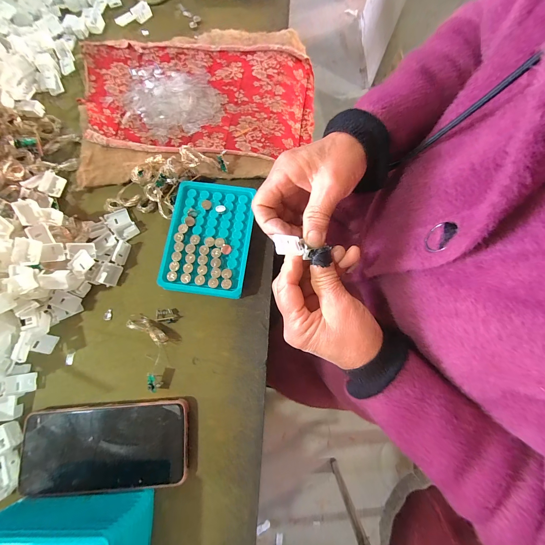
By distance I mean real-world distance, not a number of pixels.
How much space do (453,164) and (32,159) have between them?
48.6cm

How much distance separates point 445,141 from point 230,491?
15.45 inches

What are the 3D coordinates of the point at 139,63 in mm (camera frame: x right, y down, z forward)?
(-192, -302, 362)

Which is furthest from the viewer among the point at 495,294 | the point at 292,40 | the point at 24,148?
the point at 292,40

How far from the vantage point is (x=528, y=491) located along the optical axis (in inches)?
7.16

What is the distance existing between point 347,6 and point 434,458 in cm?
190.2

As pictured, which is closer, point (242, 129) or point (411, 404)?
point (411, 404)

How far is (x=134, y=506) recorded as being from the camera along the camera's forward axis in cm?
22.3

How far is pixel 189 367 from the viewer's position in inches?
11.04

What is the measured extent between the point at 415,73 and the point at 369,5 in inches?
53.48

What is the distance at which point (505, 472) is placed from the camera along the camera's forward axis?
0.187 meters

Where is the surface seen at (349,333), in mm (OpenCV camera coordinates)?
(63, 50, 205)

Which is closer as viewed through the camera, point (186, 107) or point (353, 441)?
point (186, 107)

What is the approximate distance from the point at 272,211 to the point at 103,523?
11.74 inches

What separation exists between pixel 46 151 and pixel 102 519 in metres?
0.418

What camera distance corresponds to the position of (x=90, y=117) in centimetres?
32.9

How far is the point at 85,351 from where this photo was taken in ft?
0.937

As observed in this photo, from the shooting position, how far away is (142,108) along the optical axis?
344 mm

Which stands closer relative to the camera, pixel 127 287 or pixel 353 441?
pixel 127 287

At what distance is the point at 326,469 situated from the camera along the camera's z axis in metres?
0.862

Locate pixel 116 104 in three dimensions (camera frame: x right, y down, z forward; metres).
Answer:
(-0.217, -0.233, 0.347)

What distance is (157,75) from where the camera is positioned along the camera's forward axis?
0.357 meters

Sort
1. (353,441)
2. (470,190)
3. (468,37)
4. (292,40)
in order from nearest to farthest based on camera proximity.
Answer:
(470,190) < (468,37) < (292,40) < (353,441)
